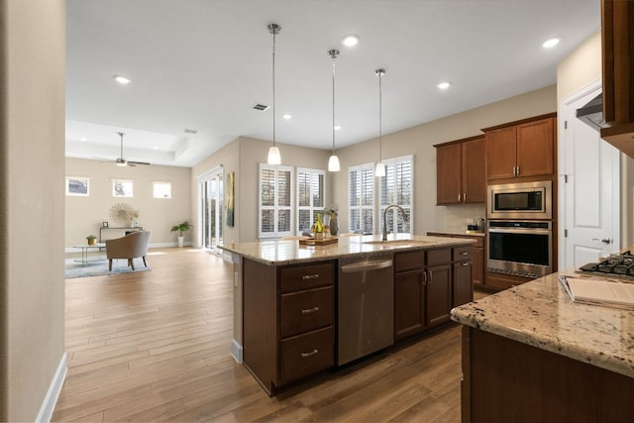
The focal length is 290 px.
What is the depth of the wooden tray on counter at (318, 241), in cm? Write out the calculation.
Edges: (298, 242), (338, 240)
Real size ≈ 35.8 cm
Size in the image = sqrt((338 - 298)^2 + (242 - 240)^2) = 40 px
Depth = focal length * real size / size in the image = 290 * 35.8 / 40 = 259.6 cm
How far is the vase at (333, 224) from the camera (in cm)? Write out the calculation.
Edges: (332, 211), (334, 235)
Real size ≈ 26.1 cm
Size in the image = sqrt((334 - 332)^2 + (235 - 211)^2) = 24 px
Depth = focal length * real size / size in the image = 290 * 26.1 / 24 = 315.4 cm
